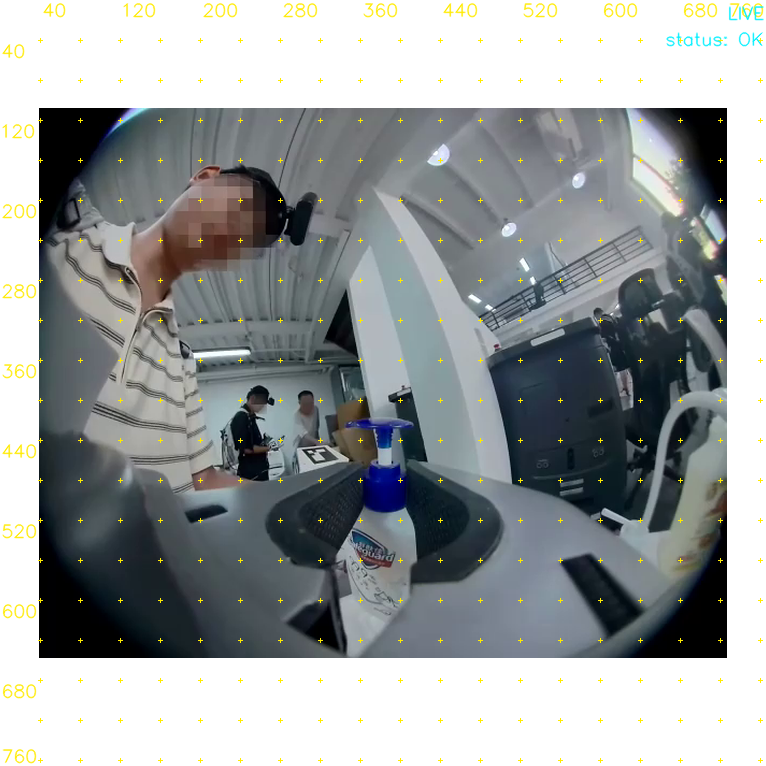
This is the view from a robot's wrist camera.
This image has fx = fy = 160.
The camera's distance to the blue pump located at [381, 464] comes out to 10cm.
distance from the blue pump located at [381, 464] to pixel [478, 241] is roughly 571cm
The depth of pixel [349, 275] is 153cm.
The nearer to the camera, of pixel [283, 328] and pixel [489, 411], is pixel [489, 411].
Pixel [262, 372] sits 308cm from the camera.
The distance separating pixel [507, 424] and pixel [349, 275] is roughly 184cm.
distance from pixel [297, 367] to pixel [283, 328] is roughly 126cm
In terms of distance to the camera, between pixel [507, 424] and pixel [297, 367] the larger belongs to pixel [297, 367].
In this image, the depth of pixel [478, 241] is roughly 330cm.
